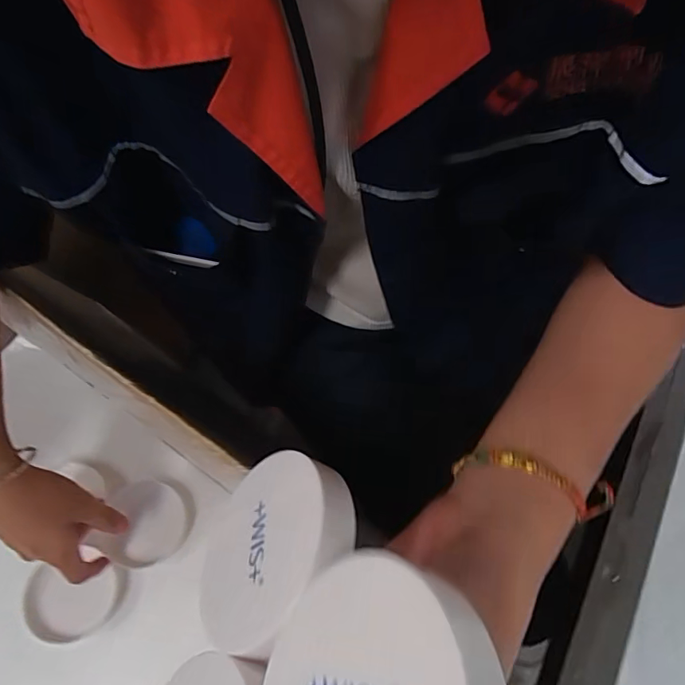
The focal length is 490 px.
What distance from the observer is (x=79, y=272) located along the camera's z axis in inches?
20.00

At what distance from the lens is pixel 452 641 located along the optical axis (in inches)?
4.64

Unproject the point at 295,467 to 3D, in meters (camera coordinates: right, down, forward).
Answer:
(-0.020, 0.053, 0.206)

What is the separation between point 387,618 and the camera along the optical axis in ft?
0.439

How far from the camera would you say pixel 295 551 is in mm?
179

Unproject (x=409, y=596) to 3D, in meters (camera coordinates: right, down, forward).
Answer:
(0.018, 0.069, 0.133)

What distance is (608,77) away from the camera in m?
0.230

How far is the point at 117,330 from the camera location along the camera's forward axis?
0.520 meters

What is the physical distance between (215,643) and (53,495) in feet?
0.810

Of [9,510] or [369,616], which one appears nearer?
[369,616]

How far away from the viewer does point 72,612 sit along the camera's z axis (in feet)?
1.390

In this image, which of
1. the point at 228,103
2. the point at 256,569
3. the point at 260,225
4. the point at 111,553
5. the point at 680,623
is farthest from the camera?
the point at 111,553

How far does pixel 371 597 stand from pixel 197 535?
38.2 cm

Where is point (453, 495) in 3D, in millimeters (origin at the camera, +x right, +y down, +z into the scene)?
(49, 68, 215)

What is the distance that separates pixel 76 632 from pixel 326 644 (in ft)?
1.277

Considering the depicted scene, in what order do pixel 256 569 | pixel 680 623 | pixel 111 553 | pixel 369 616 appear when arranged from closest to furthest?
pixel 369 616 → pixel 256 569 → pixel 680 623 → pixel 111 553

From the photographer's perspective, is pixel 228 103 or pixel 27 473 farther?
pixel 27 473

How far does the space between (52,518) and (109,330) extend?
0.671 feet

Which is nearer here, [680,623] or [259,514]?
[259,514]

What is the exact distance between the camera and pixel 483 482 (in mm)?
213

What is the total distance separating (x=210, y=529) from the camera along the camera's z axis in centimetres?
47.8

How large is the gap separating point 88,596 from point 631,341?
18.71 inches

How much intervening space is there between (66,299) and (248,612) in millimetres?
409
